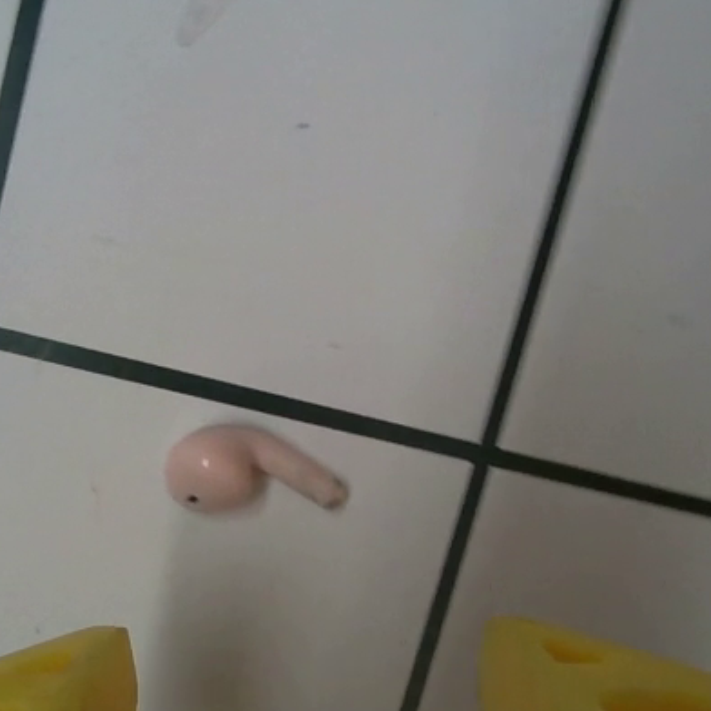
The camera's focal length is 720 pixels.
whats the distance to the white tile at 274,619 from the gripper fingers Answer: 5 centimeters
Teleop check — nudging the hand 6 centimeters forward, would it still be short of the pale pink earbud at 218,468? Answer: no
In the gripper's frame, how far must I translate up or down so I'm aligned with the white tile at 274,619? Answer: down: 3 centimeters
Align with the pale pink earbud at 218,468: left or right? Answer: left
